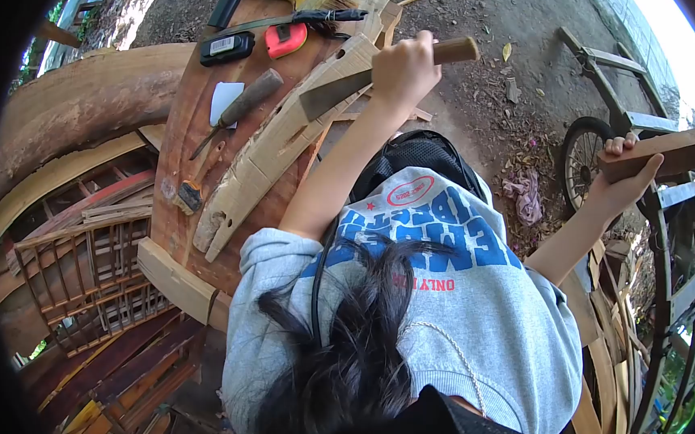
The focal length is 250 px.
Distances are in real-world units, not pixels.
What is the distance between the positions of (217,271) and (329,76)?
445 millimetres

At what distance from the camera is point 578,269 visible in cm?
104.0

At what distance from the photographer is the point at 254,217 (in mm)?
432

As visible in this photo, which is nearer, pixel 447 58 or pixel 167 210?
pixel 447 58

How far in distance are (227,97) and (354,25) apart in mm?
239

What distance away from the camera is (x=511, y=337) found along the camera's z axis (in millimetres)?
155

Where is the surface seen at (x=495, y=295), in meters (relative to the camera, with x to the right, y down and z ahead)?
(0.129, 0.068, 0.181)

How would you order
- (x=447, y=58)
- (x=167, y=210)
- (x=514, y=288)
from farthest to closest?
(x=167, y=210) → (x=447, y=58) → (x=514, y=288)

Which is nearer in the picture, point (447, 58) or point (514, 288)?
point (514, 288)

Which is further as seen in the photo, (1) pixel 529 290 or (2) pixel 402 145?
(2) pixel 402 145

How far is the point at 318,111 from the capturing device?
0.333 meters

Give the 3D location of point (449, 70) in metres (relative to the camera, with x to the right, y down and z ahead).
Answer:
(0.515, -0.772, 1.049)

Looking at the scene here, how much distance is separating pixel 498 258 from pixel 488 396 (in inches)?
4.91

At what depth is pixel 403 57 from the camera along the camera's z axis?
8.75 inches

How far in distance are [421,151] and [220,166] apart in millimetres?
347

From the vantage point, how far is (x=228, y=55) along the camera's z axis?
1.036 ft

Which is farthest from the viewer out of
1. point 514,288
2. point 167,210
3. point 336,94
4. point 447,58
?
point 167,210

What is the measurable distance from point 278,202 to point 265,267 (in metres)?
0.189

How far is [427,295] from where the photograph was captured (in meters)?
0.203

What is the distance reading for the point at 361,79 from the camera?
11.51 inches

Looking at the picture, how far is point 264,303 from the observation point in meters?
0.180

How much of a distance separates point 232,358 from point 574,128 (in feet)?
5.172

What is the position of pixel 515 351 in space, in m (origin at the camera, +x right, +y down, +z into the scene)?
(0.137, 0.111, 0.146)
